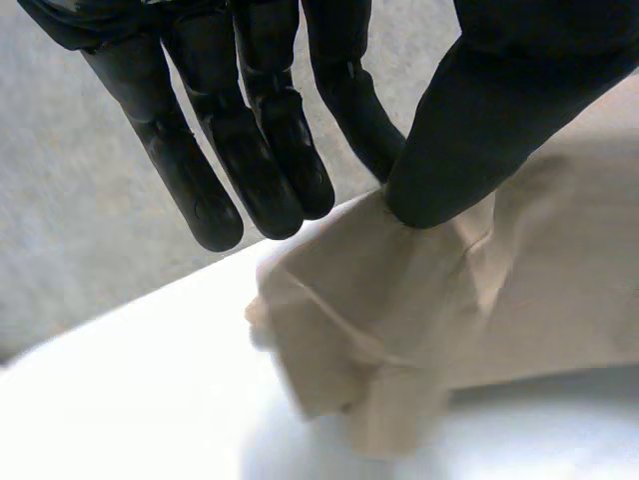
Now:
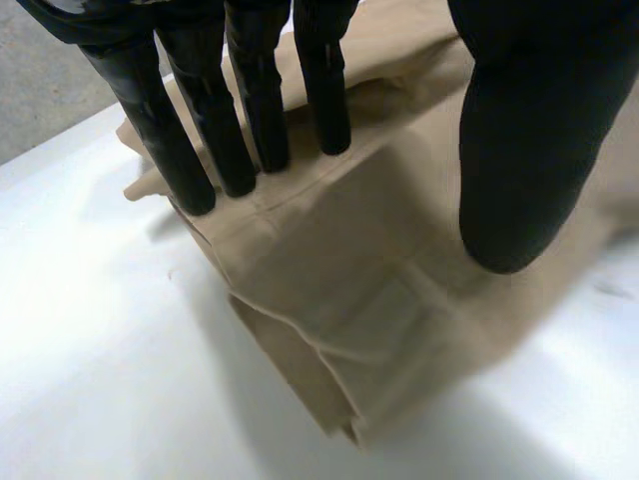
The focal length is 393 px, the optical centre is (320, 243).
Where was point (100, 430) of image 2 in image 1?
out of view
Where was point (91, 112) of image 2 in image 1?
[259, 238]
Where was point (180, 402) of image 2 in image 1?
out of view
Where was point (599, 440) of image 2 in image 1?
out of view
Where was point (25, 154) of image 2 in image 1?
[200, 271]
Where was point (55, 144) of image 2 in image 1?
[227, 266]
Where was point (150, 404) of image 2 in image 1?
out of view
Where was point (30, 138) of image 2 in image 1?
[207, 257]
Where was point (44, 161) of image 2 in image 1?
[218, 283]
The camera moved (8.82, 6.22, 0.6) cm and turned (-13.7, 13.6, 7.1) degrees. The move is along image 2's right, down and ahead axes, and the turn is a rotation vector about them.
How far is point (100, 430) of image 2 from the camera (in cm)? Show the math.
Same point in image 1: out of view, so can't triangulate
Depth ≈ 27.5 cm
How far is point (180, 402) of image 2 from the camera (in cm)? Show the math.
Same point in image 1: out of view, so can't triangulate
Depth ≈ 27.4 cm
